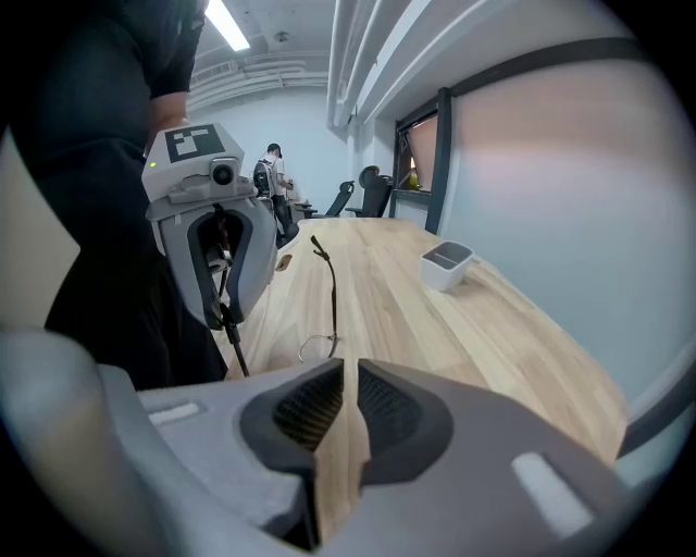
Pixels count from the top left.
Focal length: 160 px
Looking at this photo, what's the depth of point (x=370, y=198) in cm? 116.1
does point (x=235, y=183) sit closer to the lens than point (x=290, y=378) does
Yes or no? No
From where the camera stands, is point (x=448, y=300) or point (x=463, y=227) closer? point (x=448, y=300)
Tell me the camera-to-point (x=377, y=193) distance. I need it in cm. 119.7
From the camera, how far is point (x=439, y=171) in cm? 102.4
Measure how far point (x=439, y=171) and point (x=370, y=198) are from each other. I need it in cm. 58.0
